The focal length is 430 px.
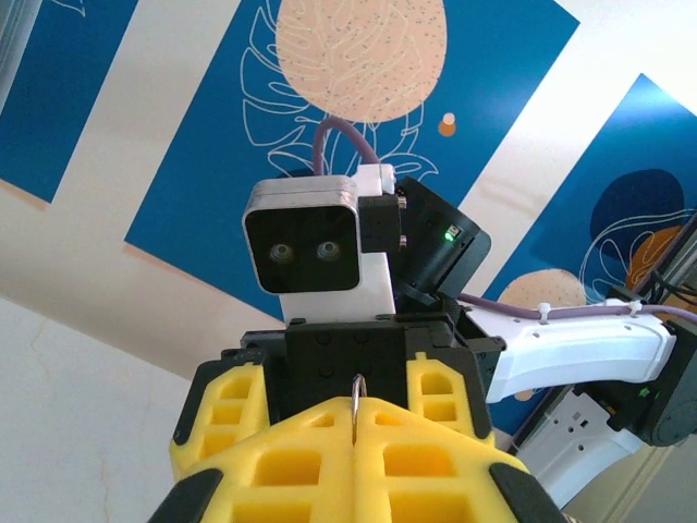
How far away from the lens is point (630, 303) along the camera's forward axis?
1.278 feet

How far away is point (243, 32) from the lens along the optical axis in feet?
1.897

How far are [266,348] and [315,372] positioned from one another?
25mm

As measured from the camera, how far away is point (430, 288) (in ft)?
0.841

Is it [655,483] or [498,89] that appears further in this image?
[655,483]

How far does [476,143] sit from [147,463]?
615 millimetres

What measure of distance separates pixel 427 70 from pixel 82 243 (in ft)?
1.884

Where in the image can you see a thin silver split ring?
(356,396)

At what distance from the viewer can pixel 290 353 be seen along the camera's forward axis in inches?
7.05

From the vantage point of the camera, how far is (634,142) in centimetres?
66.8

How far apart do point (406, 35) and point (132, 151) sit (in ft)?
1.391

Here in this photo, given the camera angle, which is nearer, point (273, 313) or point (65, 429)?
point (65, 429)

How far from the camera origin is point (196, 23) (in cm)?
57.0

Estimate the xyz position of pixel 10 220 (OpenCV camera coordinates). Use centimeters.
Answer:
(-50.0, -5.9, 62.5)

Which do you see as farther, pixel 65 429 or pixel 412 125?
pixel 412 125

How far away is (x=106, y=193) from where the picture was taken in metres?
0.626

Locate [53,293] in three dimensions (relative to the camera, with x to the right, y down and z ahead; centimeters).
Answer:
(-46.1, 5.1, 66.3)

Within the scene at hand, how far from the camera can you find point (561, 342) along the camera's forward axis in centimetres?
32.4
